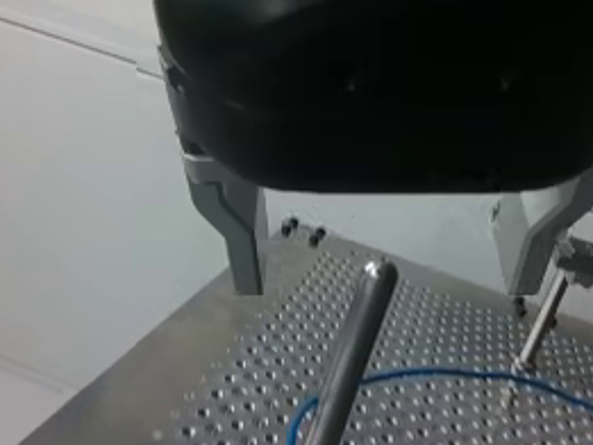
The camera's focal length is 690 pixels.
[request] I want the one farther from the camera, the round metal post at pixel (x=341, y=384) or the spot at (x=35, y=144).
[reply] The spot at (x=35, y=144)
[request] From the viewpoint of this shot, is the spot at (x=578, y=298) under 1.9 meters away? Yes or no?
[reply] Yes
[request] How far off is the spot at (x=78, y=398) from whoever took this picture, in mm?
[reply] 363 millimeters
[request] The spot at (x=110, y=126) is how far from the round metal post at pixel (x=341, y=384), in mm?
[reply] 1123 millimeters
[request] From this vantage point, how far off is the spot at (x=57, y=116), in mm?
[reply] 1290 millimeters
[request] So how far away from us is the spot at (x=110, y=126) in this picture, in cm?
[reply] 126.6 centimeters
